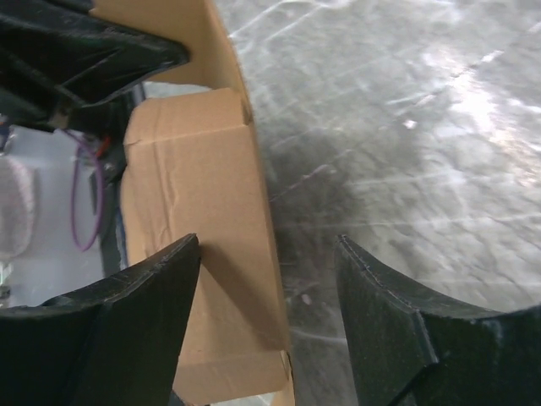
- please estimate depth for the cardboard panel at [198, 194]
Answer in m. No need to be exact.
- 0.15 m
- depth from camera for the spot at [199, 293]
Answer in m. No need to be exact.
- 0.16 m
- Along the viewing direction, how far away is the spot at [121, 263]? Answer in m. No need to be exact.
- 0.41 m
